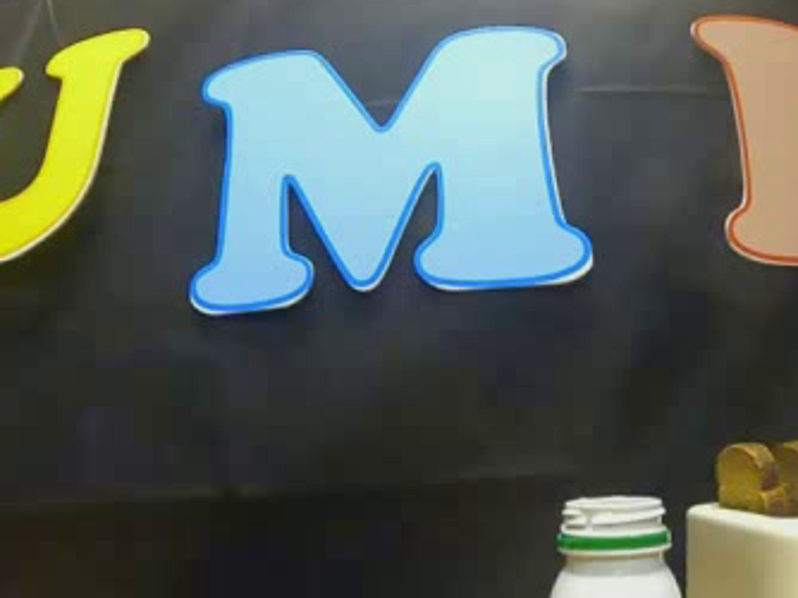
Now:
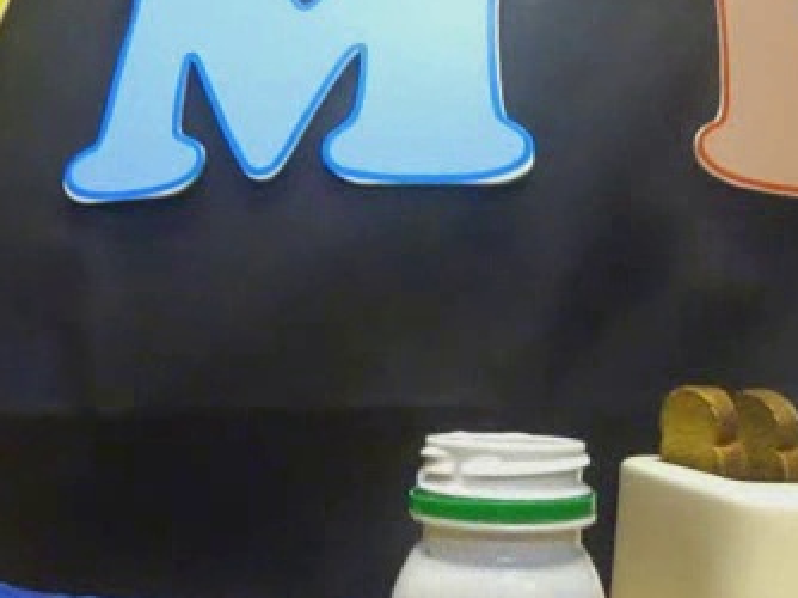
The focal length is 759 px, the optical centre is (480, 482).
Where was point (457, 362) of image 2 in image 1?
[545, 436]
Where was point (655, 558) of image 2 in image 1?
[718, 584]
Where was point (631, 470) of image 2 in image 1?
[695, 516]
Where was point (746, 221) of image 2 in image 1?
[777, 291]
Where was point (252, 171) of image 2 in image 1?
[355, 282]
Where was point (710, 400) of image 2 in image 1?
[754, 454]
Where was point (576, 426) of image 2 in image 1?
[650, 485]
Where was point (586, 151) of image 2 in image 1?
[634, 243]
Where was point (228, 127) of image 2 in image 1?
[330, 244]
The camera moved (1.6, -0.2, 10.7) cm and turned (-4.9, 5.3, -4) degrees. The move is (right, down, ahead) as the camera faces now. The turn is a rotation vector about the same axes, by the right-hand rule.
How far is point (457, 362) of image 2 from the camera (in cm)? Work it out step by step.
Same point in image 1: (545, 436)
Lens distortion: too large to triangulate
Depth ≈ 54.3 cm
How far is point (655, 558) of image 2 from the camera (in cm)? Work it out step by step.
Same point in image 1: (718, 584)
Lens distortion: too large to triangulate
Depth ≈ 42.8 cm
